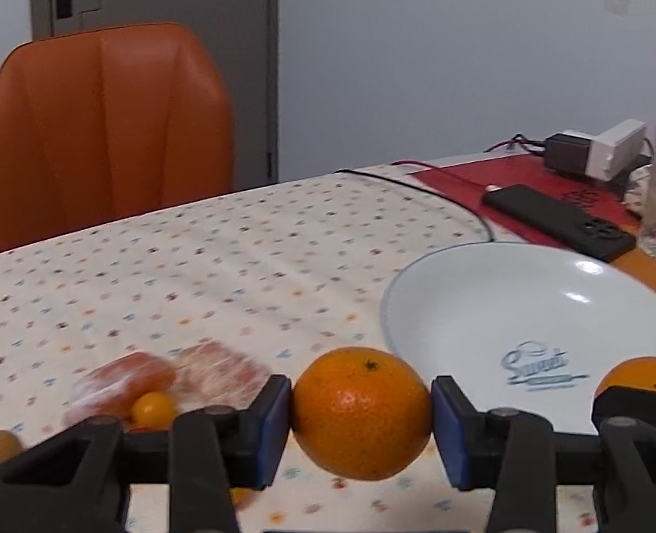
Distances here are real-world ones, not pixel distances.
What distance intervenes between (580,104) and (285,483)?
911 millimetres

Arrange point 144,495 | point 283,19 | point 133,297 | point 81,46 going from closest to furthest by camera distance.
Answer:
point 144,495, point 133,297, point 81,46, point 283,19

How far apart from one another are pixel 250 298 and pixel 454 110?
963mm

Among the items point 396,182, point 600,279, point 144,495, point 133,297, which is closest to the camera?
point 144,495

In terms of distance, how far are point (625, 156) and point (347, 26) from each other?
43.03 inches

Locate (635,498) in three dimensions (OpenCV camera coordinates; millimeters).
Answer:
(45, 35, 65)

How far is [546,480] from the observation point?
0.073 metres

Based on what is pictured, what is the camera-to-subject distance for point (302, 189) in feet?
1.920

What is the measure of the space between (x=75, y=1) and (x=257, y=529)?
176.2 cm

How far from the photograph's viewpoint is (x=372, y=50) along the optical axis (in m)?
1.415

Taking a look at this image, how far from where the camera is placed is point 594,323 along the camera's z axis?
351 mm

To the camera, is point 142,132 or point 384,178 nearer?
point 384,178

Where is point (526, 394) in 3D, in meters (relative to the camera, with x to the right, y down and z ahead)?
(0.119, 0.078, 0.302)

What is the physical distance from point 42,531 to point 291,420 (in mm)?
87

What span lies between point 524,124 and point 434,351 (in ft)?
2.808

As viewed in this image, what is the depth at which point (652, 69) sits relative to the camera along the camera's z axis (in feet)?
2.430

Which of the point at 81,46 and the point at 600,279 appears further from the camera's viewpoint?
the point at 81,46

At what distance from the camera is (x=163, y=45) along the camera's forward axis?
0.904m

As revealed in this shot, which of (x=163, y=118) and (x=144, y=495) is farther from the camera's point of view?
(x=163, y=118)

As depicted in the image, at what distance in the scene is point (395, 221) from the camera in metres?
0.520

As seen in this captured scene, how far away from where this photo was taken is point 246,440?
10.5cm

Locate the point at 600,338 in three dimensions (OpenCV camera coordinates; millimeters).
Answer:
(191, 52, 340)

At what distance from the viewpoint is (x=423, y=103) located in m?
1.294
